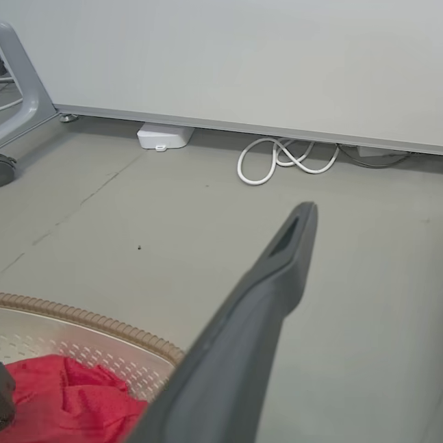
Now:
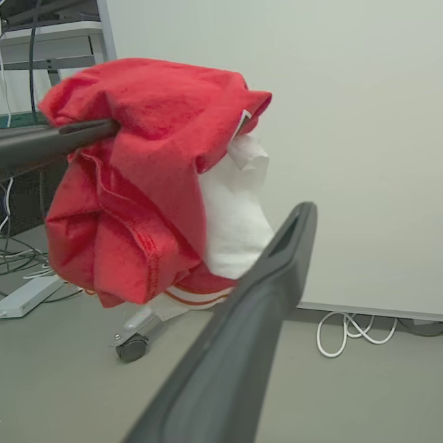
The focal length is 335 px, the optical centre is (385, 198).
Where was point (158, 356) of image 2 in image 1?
[34, 183]
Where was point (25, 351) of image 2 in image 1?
out of view
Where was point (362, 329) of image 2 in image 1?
[295, 157]
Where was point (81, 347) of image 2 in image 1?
out of view
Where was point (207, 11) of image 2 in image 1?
out of view
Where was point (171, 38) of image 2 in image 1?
out of view
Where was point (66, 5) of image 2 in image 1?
out of view
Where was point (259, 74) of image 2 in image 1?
out of view
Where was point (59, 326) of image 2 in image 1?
out of view
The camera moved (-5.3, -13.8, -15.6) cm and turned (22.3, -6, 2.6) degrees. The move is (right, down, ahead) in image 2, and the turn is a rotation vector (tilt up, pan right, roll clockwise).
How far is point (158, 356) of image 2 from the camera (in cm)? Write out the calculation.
Same point in image 1: (34, 183)
Lens distortion: too large to triangulate
Depth by eye ~ 78.6 cm
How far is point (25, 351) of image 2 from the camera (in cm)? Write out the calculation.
Same point in image 1: out of view, so can't triangulate
Depth by eye ~ 79.3 cm
